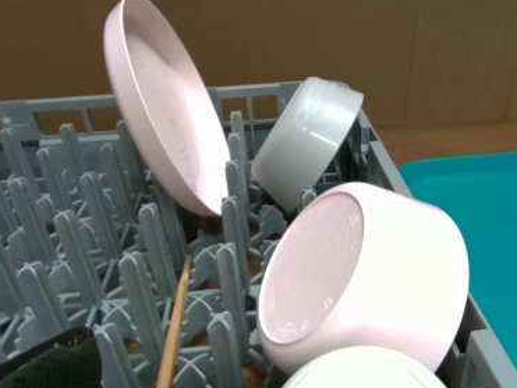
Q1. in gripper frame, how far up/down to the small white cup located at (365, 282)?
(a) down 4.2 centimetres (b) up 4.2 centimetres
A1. (a) down 4.2 centimetres

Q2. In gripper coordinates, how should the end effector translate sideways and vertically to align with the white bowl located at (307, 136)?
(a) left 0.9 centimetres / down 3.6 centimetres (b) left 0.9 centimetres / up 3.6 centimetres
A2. (a) left 0.9 centimetres / down 3.6 centimetres

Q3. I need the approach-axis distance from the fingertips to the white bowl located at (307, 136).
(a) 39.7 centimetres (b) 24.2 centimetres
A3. (b) 24.2 centimetres

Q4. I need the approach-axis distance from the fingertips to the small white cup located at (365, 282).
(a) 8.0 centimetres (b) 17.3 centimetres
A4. (a) 8.0 centimetres

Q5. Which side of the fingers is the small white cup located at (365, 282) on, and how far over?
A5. Right 1.9 centimetres

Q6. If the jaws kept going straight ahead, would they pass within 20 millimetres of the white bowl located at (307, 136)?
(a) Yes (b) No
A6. (b) No

